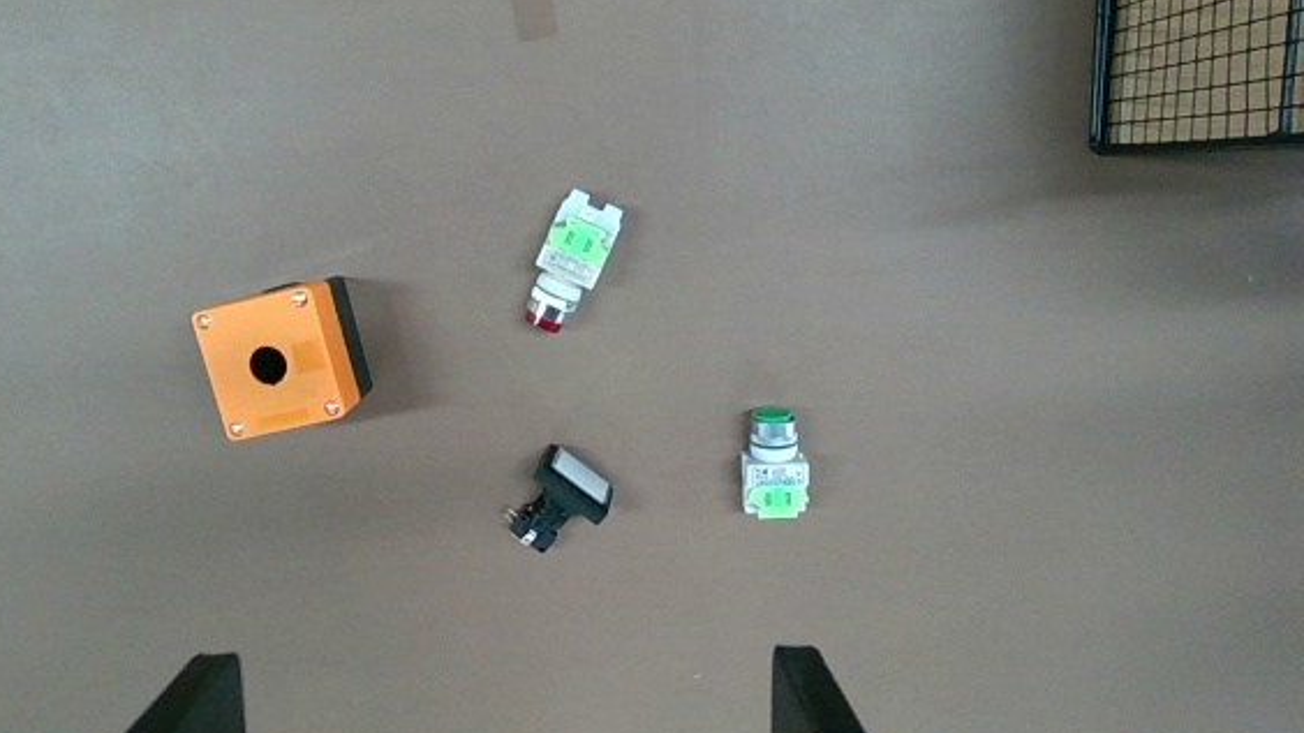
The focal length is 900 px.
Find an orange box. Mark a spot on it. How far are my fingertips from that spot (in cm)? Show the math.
Where the fingertips would meet: pixel (515, 670), depth ≈ 16.4 cm
Orange box: pixel (283, 354), depth ≈ 50.3 cm
Ahead = object depth - fingertip depth = 50.3 - 16.4 = 33.9 cm
Right of the fingertips ≈ -15.2 cm
Down from the fingertips ≈ -4.9 cm
Total distance = sqrt(ahead^2 + right^2 + down^2) = sqrt(33.9^2 + (-15.2)^2 + (-4.9)^2) = 37.5 cm
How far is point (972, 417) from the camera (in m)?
0.554
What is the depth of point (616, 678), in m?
0.595
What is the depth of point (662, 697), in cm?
59.6
